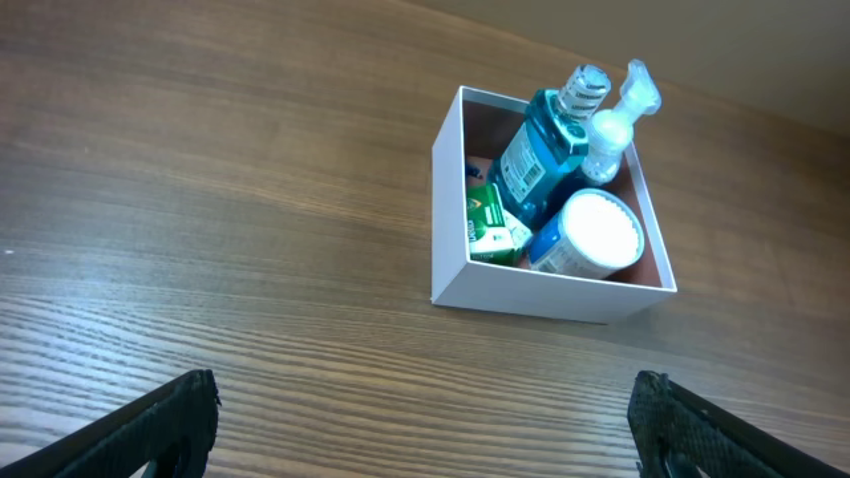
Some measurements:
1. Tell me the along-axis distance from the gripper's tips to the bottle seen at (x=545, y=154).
29.9cm
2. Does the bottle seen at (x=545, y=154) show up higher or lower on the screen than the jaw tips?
higher
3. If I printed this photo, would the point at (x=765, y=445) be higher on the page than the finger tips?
no
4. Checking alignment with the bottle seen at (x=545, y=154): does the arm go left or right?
right
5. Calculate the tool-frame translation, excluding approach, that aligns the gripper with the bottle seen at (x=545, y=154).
right by 10.4cm; down by 2.6cm
